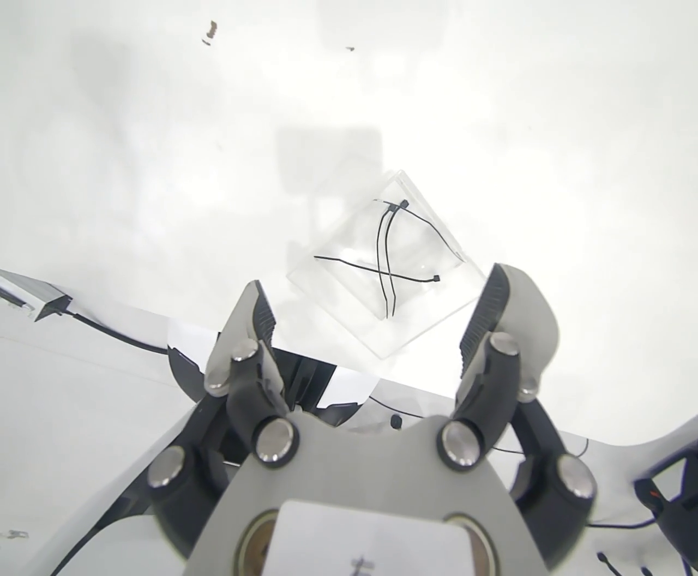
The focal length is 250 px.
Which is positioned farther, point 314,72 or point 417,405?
point 417,405

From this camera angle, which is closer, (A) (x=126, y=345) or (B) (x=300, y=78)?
(B) (x=300, y=78)

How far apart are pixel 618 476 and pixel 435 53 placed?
7.887 ft

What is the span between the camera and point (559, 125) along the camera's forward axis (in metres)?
0.151

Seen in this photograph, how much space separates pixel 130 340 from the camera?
3.469 feet

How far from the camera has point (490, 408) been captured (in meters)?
0.066

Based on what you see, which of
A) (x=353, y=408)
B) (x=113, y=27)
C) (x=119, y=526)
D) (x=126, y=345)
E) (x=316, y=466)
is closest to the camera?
(x=316, y=466)

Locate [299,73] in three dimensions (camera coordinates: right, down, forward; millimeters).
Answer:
(-41, -116, 143)

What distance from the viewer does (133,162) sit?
0.164 metres

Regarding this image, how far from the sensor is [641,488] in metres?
1.479

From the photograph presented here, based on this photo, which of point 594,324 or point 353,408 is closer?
point 594,324

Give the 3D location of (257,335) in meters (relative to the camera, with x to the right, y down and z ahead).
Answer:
(-0.044, 0.026, 0.095)

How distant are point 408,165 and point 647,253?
0.642 feet

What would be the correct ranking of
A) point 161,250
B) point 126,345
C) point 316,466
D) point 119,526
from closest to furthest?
point 316,466 → point 161,250 → point 119,526 → point 126,345

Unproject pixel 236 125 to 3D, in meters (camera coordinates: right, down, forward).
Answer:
(-0.085, -0.092, 0.155)

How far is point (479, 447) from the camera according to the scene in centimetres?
5.7

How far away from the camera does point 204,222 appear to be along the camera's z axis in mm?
181

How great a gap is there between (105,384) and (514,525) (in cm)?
179.7

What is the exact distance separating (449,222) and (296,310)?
0.478 ft

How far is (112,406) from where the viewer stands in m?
1.236

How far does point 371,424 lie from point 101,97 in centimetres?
142.9

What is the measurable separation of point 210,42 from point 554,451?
0.239 m

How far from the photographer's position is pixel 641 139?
0.501ft
